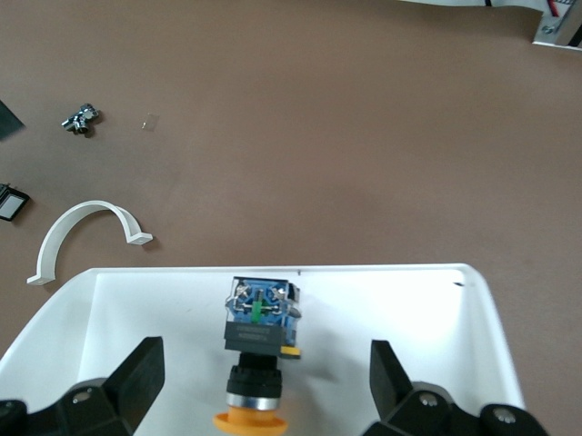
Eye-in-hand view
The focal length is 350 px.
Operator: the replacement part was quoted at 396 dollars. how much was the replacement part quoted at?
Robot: 396 dollars
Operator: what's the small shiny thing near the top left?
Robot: a small metal fitting
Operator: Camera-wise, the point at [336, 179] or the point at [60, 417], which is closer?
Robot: point at [60, 417]
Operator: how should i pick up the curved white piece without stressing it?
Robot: grip it gently, don't squeeze the ends
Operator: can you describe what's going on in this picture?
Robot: a white bin sits on a brown surface, with a part that has a blue and black body and an orange base inside it. two black gripper fingers reach in from the bottom edge. a curved white piece, a small shiny metal fitting and a few other bits lie outside the bin.
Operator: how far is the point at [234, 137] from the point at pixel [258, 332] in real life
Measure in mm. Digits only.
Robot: 381
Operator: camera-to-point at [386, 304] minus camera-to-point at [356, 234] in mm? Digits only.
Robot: -230
